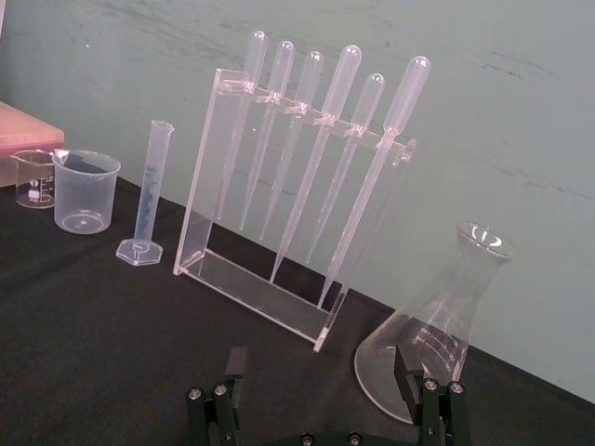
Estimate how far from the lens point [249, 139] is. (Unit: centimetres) 69.2 cm or so.
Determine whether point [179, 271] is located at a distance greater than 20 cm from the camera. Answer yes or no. yes
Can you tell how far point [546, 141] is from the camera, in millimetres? I'd estimate 518 mm.
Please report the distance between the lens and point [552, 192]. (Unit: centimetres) Looks like 53.3 cm.
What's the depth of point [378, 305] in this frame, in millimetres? Depth: 412 mm.
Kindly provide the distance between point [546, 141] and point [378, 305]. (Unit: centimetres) 35.3 cm or so.
